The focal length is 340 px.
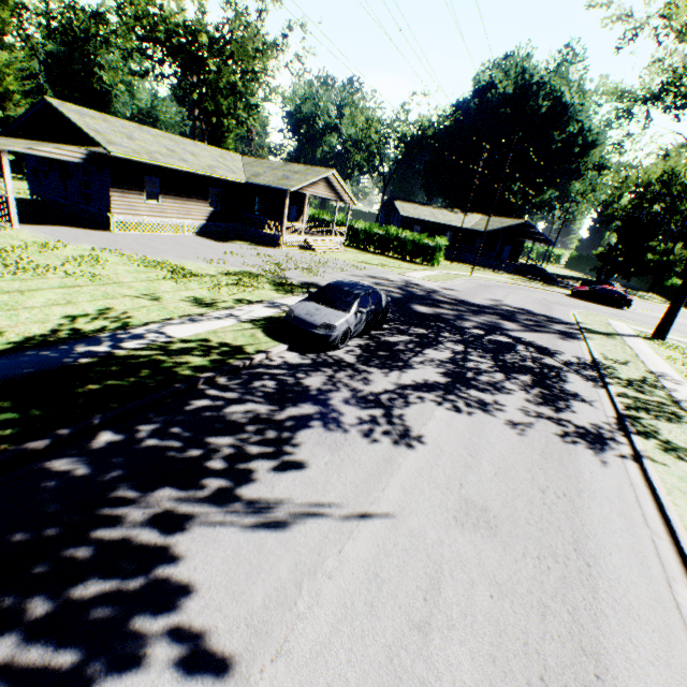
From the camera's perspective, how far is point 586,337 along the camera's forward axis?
18.0 meters

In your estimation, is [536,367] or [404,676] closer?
[404,676]

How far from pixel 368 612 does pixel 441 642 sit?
807 mm

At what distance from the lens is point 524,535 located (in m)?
5.20

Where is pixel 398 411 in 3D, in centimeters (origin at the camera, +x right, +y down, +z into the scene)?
(126, 156, 784)

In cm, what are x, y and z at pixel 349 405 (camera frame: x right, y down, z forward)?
(13, 138, 770)

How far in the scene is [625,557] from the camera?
518 cm

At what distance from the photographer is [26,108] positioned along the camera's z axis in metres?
38.2

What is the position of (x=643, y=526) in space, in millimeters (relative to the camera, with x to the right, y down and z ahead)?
(5128, 3128, 5871)

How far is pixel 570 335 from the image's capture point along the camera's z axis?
18.2m

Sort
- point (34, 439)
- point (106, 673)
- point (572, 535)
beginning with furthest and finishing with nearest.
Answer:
point (572, 535) → point (34, 439) → point (106, 673)

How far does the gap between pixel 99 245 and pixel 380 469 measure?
61.7ft

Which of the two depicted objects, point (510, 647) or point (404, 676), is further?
point (510, 647)

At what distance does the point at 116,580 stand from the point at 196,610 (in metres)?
0.94

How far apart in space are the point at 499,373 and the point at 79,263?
16374 millimetres

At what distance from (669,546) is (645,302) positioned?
50.3 metres

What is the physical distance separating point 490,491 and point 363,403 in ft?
10.1

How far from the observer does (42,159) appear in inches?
915

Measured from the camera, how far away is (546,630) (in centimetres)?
397

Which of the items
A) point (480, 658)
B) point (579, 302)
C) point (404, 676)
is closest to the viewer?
point (404, 676)

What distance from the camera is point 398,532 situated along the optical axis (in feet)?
15.8

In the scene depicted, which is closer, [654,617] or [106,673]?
[106,673]

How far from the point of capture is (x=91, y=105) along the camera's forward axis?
236ft
